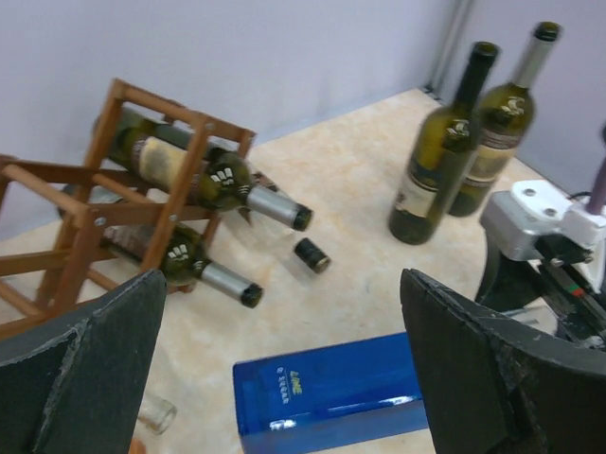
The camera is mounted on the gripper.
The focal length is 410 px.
In a mirrored copy of this image, which would be further left, the wine bottle at x=189, y=267 or the black cap at x=309, y=253? Return JSON.

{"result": "the black cap"}

In a photo editor, should I drag the wine bottle at x=189, y=267 left or right to bring it horizontally closer to the black cap at x=309, y=253? Return JSON.

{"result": "right"}

